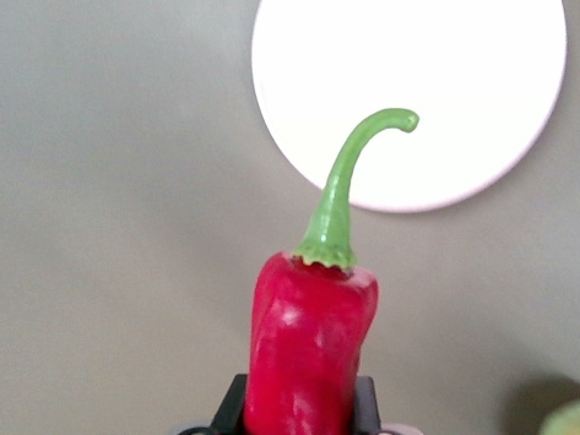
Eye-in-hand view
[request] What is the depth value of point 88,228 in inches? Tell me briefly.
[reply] Somewhere near 16.1 in.
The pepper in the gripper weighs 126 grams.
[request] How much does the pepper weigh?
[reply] 126 grams
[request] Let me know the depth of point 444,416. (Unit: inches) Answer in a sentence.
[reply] Point 444,416 sits about 13.0 in away.
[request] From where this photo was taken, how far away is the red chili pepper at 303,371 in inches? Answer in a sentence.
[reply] The camera is 4.5 in from the red chili pepper at 303,371.
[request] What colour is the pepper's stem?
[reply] Green
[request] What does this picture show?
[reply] A gripper holds a red pepper with a curved stem above a plain grey surface, with a round white object behind it.
